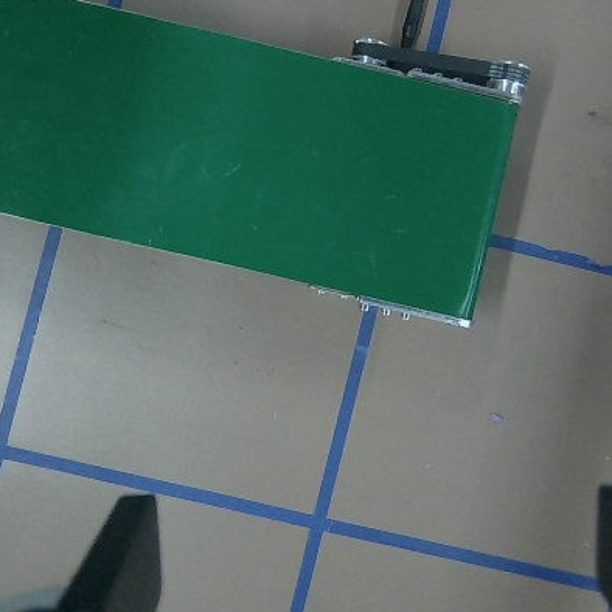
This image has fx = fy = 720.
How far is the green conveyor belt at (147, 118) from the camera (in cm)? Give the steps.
Actual span ~ 14.4 cm
Endpoints: (120, 238), (170, 23)
Apparent span = sqrt((170 - 120)**2 + (238 - 23)**2) = 221 px
Distance from the camera = focal length * actual span / apparent span = 720 * 14.4 / 221 = 46.9 cm
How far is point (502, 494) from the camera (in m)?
0.548
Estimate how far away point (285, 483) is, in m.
0.540
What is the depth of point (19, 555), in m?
0.530
